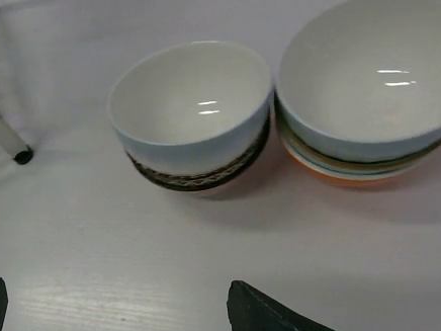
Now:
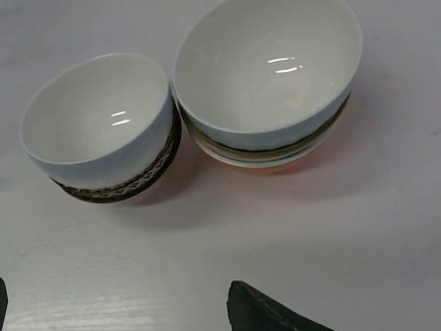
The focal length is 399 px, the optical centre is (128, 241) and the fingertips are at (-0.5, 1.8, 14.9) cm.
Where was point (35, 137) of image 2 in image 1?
[122, 110]
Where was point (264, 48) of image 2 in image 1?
[377, 56]
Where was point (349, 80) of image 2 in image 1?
out of view
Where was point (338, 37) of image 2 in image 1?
out of view
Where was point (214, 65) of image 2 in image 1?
[322, 65]
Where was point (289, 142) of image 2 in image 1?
[389, 157]
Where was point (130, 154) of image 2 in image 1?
[222, 145]
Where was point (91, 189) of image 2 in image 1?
[171, 175]
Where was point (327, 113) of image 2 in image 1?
[435, 136]
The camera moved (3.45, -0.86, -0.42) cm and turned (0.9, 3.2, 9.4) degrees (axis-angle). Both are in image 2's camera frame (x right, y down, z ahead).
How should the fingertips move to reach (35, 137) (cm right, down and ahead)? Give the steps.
In image 1: (122, 110)
Lens distortion: small
With the camera's turn undone = (122, 110) rotated by (-0.9, -3.2, -9.4) degrees = (79, 121)
Disparity in x = 79 − 35 = 44 px
Pixels from centre = 79 − 128 = -49 px
Depth = (focal length × move right − pixels from centre × move ahead) / disparity = (399 × 3.45 − (-49) × (-0.42)) / 44 = (1376.55 − 20.58) / 44 = 1355.97 / 44 = 30.8 cm
Right of the camera = (x − centre x) × depth / focal length = (35 − 128) × 30.8 / 399 = -7.2 cm
Down from the camera = (y − centre y) × depth / focal length = (137 − 241) × 30.8 / 399 = -8.0 cm
From the fingertips = (right, down, depth) − fingertips = (-7.2, -8.0, 30.8) − (-0.5, 1.8, 14.9) = (-6.7, -9.8, 15.9) cm
Between the fingers? no
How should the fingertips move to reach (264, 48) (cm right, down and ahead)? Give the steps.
In image 1: (377, 56)
Lens distortion: small
With the camera's turn undone = (377, 56) rotated by (-0.9, -3.2, -9.4) degrees = (314, 34)
Disparity in x = 314 − 264 = 50 px
Pixels from centre = 314 − 128 = 186 px
Depth = (focal length × move right − pixels from centre × move ahead) / disparity = (399 × 3.45 − 186 × (-0.42)) / 50 = (1376.55 − (-78.12)) / 50 = 1454.67 / 50 = 29.1 cm
Right of the camera ≈ 10.1 cm
Down from the camera ≈ -14.3 cm
From the fingertips = (right, down, depth) − fingertips = (10.1, -14.3, 29.1) − (-0.5, 1.8, 14.9) = (10.6, -16.1, 14.2) cm
Between the fingers? no
